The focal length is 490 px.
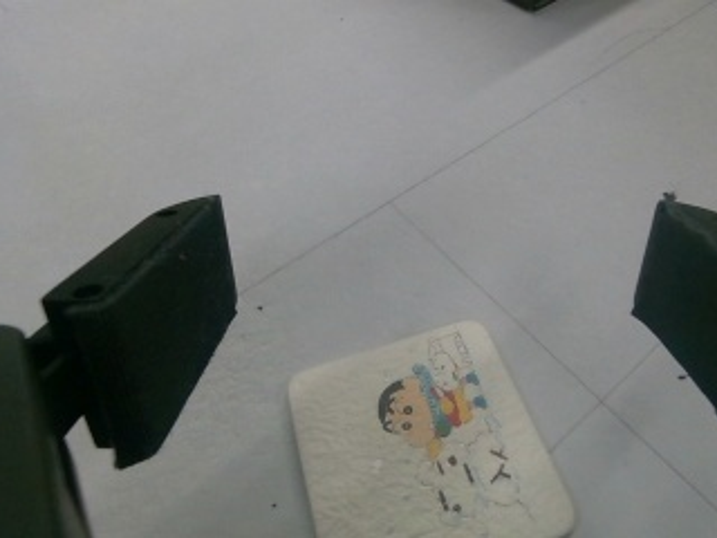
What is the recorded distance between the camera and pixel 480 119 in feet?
0.63

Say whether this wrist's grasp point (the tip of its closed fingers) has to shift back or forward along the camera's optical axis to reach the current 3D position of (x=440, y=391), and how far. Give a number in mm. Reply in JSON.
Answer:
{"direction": "forward", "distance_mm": 22}

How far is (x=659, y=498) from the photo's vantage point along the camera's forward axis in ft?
0.37

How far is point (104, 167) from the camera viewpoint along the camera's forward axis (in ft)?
0.65

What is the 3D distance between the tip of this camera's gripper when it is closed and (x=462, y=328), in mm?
42

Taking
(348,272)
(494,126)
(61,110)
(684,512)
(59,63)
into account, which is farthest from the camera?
(59,63)

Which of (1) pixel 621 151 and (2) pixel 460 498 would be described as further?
(1) pixel 621 151

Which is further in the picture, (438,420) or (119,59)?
(119,59)

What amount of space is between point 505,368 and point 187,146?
15.0cm

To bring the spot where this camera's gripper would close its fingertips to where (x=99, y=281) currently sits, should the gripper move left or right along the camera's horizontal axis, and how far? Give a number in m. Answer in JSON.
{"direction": "left", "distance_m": 0.052}

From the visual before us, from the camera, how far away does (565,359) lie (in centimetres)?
13.4

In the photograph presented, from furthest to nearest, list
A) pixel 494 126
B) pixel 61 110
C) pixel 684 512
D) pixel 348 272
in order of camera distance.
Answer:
pixel 61 110
pixel 494 126
pixel 348 272
pixel 684 512

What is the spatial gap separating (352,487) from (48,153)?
182 millimetres

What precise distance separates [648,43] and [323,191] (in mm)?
165

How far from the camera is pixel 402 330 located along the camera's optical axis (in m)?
0.15

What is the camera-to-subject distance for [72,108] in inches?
8.78

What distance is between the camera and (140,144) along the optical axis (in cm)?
20.5

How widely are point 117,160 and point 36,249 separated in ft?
0.15

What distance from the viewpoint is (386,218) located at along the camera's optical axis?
0.17 metres

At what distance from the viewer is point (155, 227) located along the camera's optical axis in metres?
0.09

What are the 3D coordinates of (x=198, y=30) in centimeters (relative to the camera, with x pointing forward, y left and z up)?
(25.1, 7.9, 12.0)

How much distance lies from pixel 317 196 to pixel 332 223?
0.046 feet

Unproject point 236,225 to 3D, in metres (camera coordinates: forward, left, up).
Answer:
(0.176, 0.042, 0.015)

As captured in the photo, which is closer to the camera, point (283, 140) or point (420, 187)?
point (420, 187)

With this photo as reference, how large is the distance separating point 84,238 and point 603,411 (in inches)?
6.99

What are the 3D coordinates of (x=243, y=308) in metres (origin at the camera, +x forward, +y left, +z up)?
(0.156, 0.036, -0.012)

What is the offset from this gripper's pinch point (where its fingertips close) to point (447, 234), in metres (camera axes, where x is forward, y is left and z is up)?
(0.056, -0.015, 0.007)
